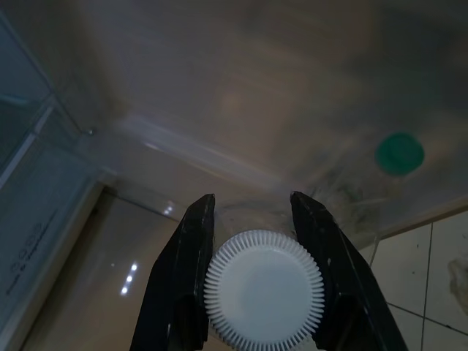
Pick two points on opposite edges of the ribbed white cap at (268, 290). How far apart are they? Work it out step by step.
Real size ≈ 2.8 cm
Edges: (205, 290), (324, 290)
Apparent size = 324 − 205 = 119 px
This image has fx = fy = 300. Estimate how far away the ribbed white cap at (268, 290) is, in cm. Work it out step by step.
Distance from the camera = focal length × real size / apparent size = 300 × 2.8 / 119 = 7.1 cm
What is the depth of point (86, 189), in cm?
57.6
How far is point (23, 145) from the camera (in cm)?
39.2
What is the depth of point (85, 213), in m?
0.594
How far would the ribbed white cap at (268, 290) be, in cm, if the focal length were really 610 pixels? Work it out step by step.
Distance from the camera = focal length × real size / apparent size = 610 × 2.8 / 119 = 14.4 cm
